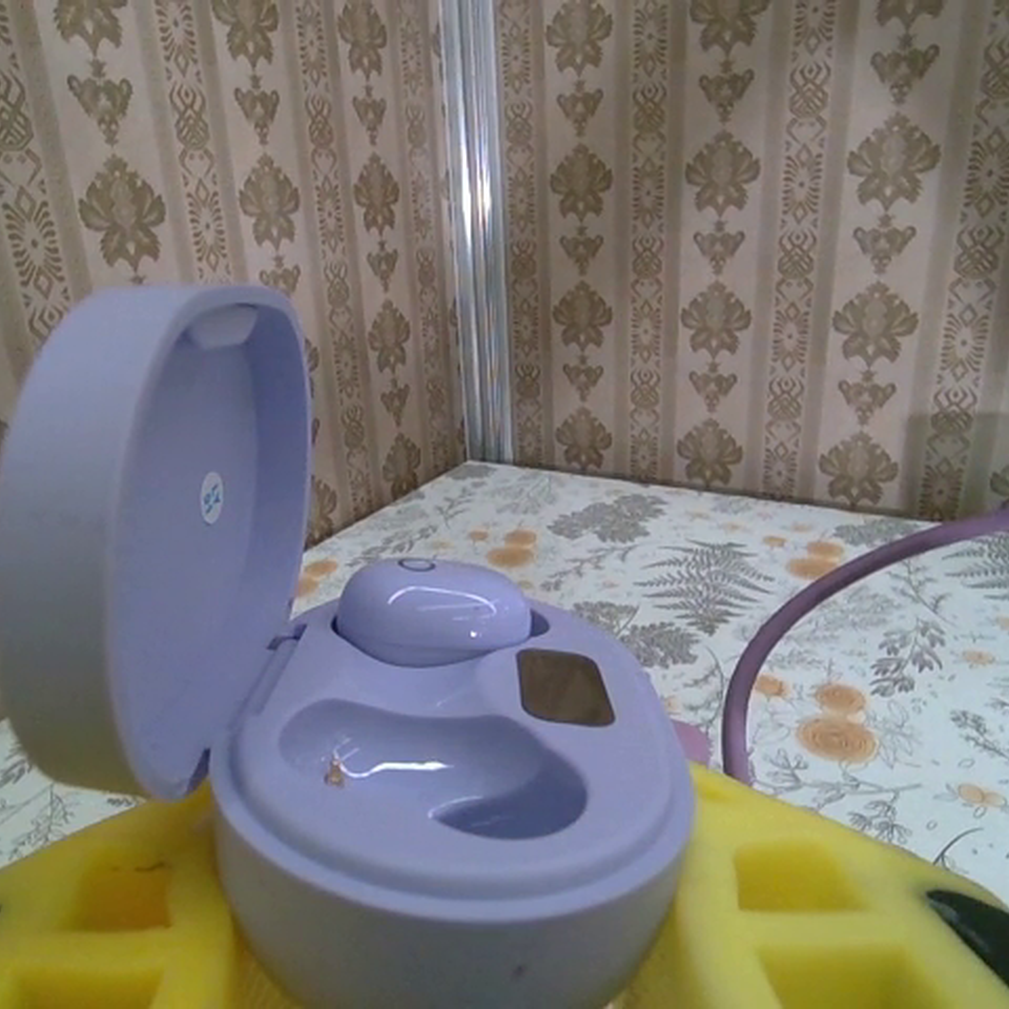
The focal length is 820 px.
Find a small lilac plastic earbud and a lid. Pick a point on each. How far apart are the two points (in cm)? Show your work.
Small lilac plastic earbud: at (410, 610), depth: about 8.4 cm
Lid: at (173, 461), depth: about 7.2 cm
Difference across the image: about 2.5 cm
Depth difference = 8.4 - 7.2 = 1.2 cm
Total distance = sqrt(difference across the image^2 + depth difference^2) = sqrt(2.5^2 + 1.2^2) = 2.8 cm
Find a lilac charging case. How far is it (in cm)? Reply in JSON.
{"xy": [444, 835], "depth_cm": 5.5}
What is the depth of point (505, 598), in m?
0.089
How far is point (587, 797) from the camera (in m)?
0.060
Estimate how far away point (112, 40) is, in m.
0.532
